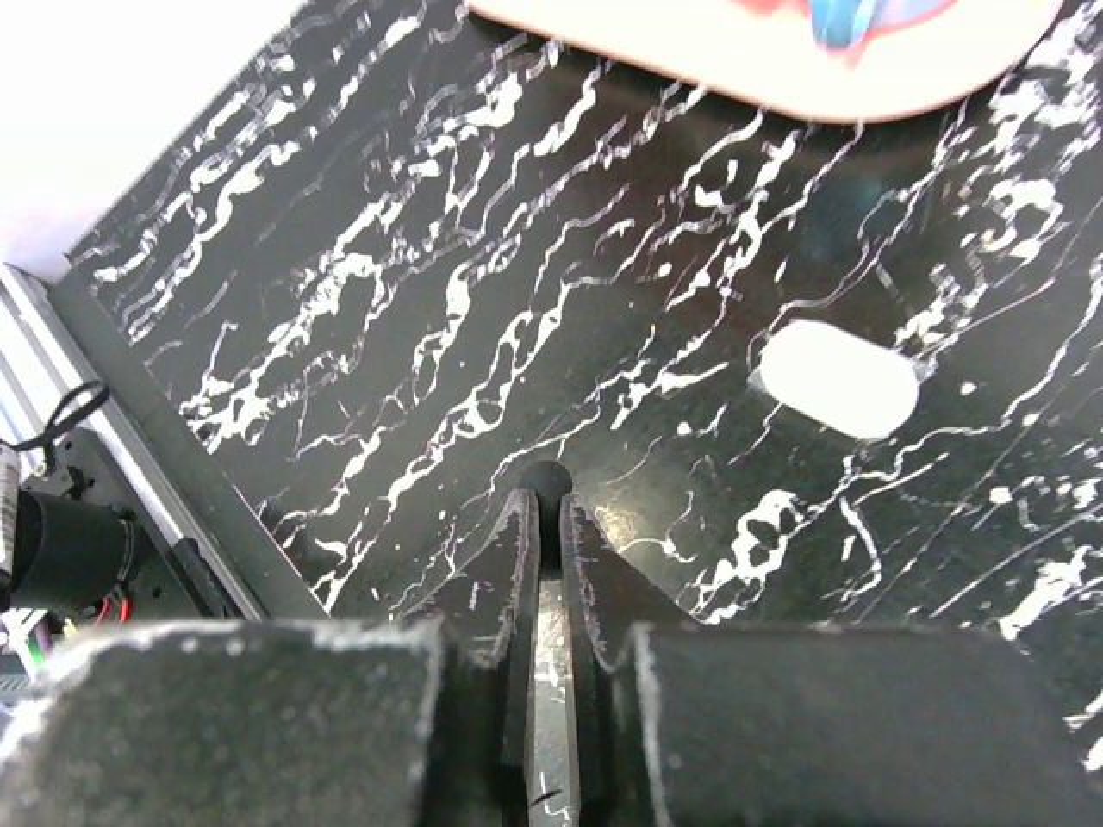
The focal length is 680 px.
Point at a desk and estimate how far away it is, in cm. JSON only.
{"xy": [345, 293], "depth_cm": 42.6}
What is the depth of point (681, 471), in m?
0.324
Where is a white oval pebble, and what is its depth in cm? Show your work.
Location: (840, 381)
Opposite edges: (764, 349), (912, 410)
Apparent size = sqrt((912 - 764)^2 + (410 - 349)^2) = 160 px
Real size: about 6.9 cm
Distance = focal length * real size / apparent size = 680 * 6.9 / 160 = 29.3 cm
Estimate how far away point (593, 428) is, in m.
0.345
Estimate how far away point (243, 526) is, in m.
0.396
